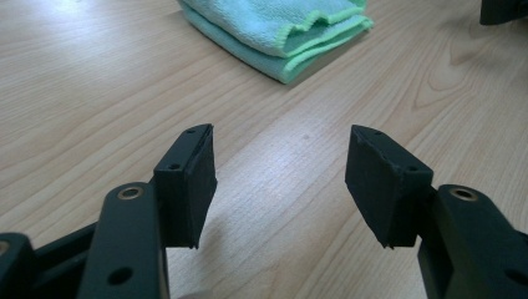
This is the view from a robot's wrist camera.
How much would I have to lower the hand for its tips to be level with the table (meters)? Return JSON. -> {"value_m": 0.039}
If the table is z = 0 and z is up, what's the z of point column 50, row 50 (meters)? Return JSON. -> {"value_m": 0.000}
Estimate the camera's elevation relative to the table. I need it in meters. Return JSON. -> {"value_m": 0.125}
